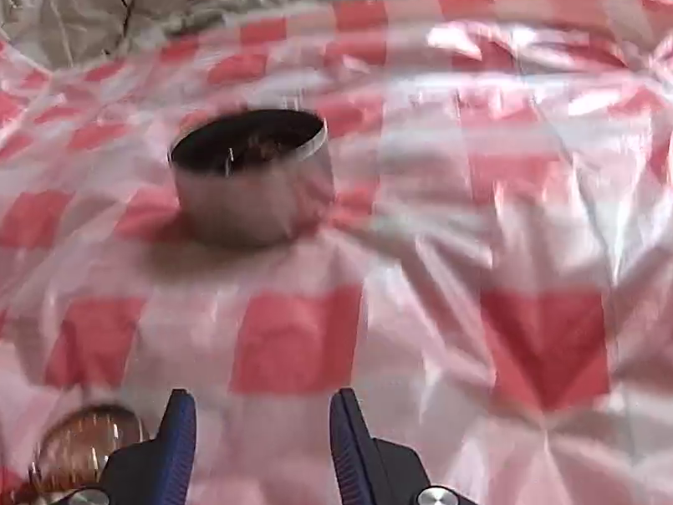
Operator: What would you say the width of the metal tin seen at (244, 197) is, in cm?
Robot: 8.9 cm.
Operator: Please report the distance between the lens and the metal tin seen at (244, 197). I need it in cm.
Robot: 27.4 cm.
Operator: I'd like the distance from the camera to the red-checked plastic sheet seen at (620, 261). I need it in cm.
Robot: 19.2 cm.
